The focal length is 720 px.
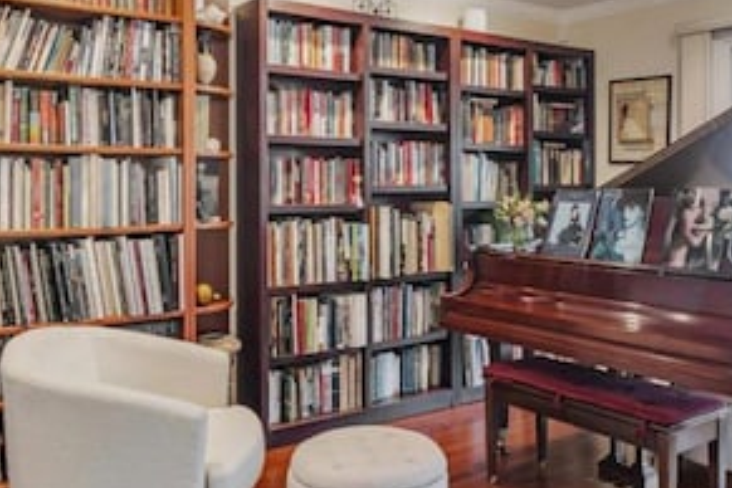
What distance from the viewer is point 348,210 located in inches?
154

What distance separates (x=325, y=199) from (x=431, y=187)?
707 mm

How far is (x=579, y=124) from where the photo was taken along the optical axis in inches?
191

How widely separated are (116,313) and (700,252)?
92.2 inches

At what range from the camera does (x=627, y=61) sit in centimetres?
466

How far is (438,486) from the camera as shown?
228 cm

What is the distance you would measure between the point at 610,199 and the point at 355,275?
147cm

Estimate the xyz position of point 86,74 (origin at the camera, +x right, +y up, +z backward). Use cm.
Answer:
(-117, 72, -300)

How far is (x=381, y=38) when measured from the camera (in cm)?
396

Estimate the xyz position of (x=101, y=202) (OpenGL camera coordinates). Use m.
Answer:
(-1.11, 0.18, -3.07)

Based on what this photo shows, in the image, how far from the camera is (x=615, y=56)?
15.6 feet

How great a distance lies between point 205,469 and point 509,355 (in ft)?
9.56

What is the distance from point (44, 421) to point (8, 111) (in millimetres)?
1424

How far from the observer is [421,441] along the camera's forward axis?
244 centimetres

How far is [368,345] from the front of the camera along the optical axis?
13.0 feet

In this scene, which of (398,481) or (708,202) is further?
(708,202)

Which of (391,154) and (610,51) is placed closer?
(391,154)

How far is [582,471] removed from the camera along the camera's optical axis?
10.8 ft

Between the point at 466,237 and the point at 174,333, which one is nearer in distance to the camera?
the point at 174,333

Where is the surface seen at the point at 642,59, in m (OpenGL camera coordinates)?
(1.82, 1.22, -4.57)

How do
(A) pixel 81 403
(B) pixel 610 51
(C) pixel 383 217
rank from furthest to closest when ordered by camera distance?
(B) pixel 610 51 → (C) pixel 383 217 → (A) pixel 81 403

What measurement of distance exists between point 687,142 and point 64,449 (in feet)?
7.72

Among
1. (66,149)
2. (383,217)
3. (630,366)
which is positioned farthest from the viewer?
(383,217)
